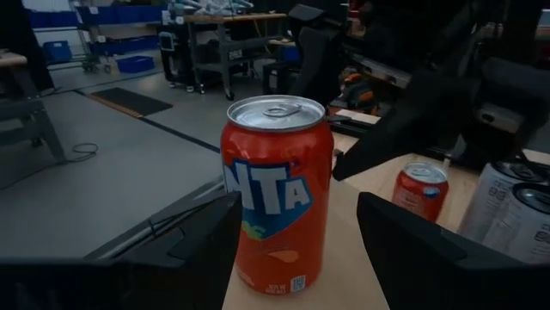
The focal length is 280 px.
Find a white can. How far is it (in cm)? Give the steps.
Location: (504, 173)
Opposite edges: (459, 227), (524, 163)
Apparent size = √((524 − 459)² + (227 − 163)²) = 91 px
Actual size ≈ 11.2 cm
Depth = focal length × actual size ÷ apparent size = 280 × 11.2 ÷ 91 = 34.5 cm
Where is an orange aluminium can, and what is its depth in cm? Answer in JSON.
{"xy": [278, 141], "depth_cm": 14.1}
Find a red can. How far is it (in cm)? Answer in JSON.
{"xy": [421, 189], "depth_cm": 36.1}
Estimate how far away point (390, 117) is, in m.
0.169
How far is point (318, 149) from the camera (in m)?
0.149
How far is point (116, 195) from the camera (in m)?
1.903
